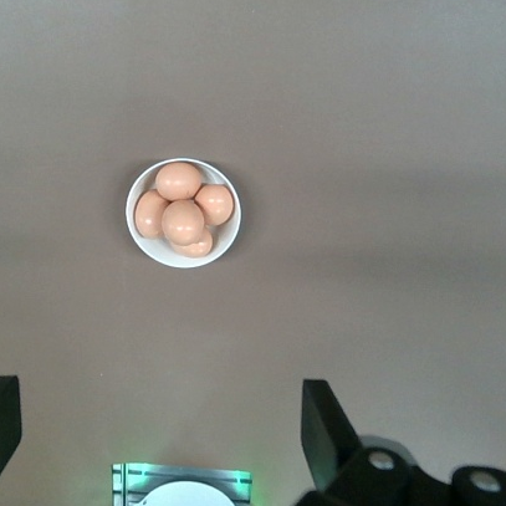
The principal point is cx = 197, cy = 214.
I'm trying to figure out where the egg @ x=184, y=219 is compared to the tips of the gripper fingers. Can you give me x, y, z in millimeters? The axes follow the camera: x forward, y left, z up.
[313, 1, 55]
